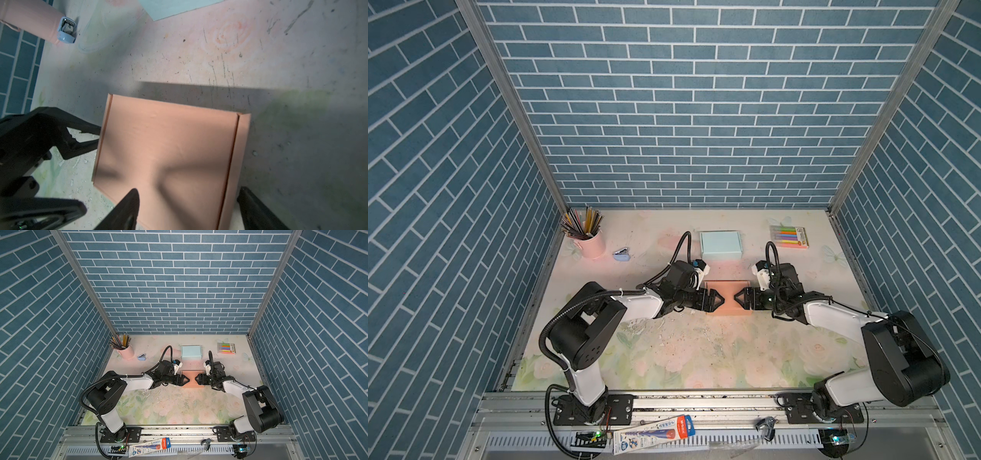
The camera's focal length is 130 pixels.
forward reach from the jaw tips to the lid at 169,139: 1.1 inches
horizontal and vertical fingertip correction for the lid at 169,139: left by 0.5 inches, up by 1.0 inches
